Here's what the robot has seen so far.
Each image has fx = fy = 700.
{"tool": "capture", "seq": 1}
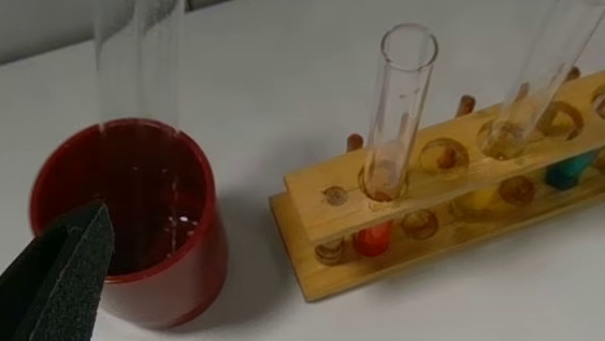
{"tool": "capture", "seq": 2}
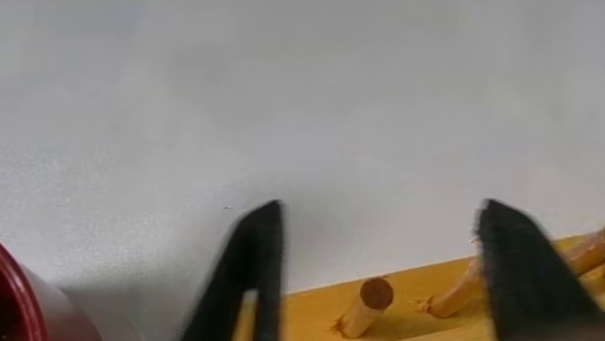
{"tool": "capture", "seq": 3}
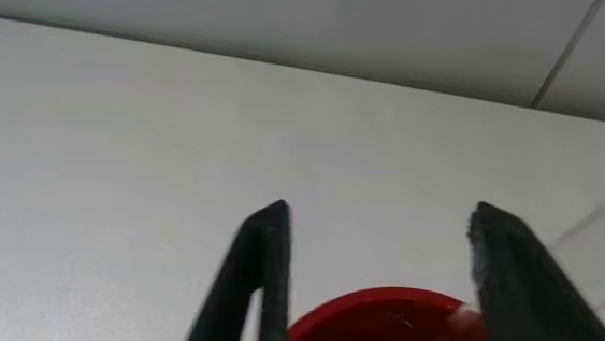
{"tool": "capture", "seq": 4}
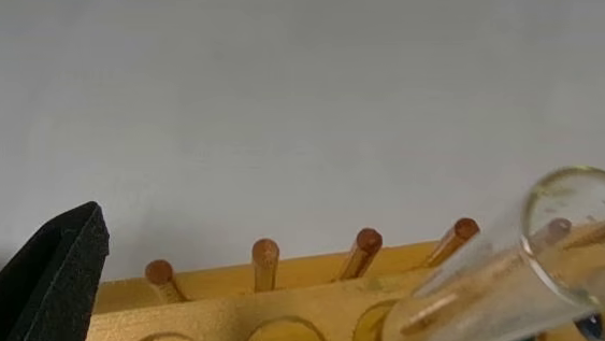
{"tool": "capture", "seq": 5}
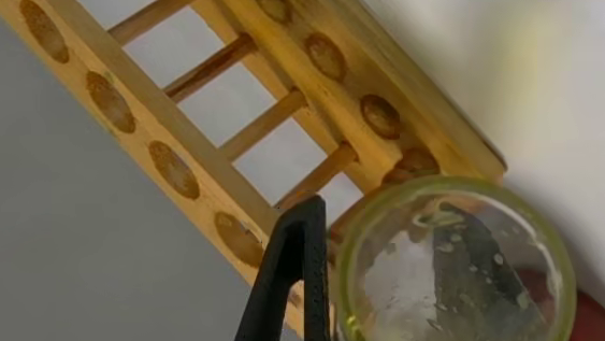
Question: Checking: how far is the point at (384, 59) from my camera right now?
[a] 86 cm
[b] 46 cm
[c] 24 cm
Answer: c

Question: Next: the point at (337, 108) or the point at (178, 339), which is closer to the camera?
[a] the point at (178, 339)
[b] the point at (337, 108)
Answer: b

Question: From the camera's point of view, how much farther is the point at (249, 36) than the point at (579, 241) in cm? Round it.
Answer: 4 cm.

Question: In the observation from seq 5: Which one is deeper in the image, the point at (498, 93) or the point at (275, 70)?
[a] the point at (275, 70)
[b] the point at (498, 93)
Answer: a

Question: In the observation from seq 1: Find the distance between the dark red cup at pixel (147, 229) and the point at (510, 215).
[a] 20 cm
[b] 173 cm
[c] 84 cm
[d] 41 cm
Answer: a

